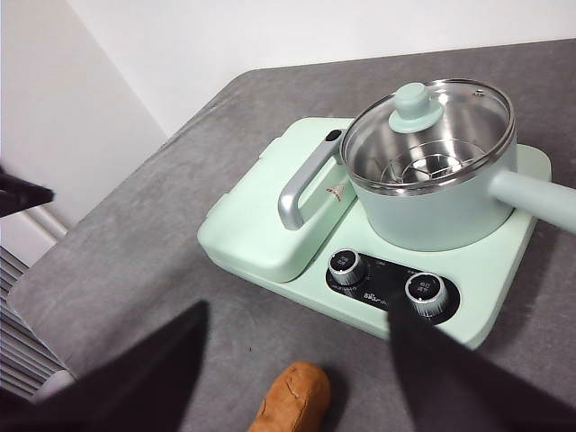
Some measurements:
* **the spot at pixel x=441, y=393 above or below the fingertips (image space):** Below
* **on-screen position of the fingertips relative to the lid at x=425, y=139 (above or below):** Below
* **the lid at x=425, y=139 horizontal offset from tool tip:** Right: 12.2 centimeters
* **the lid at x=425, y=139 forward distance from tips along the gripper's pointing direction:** 28.0 centimeters
